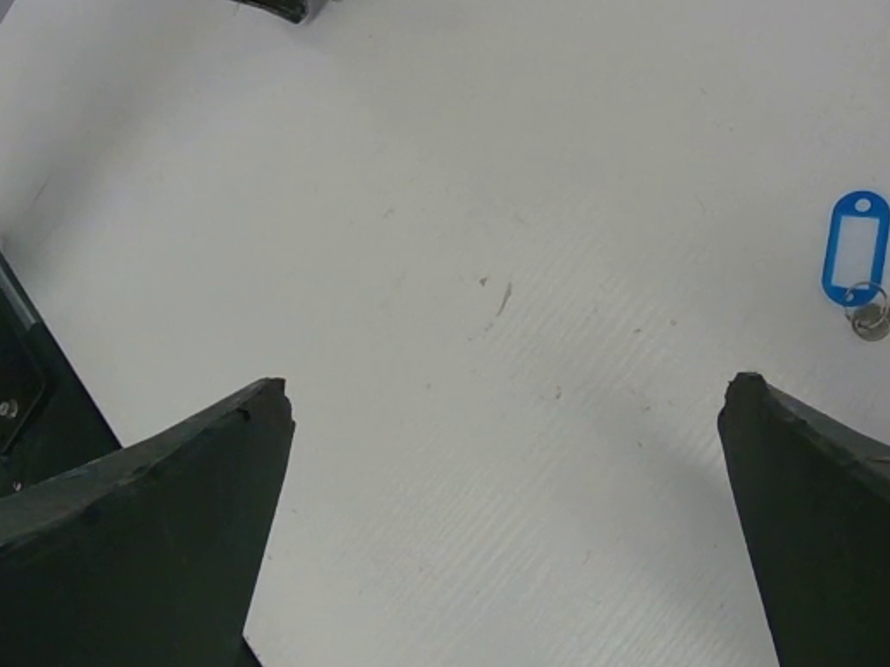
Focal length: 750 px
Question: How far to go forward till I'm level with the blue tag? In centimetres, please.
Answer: 14.3 cm

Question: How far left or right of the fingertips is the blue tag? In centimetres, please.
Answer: 14.6 cm to the right

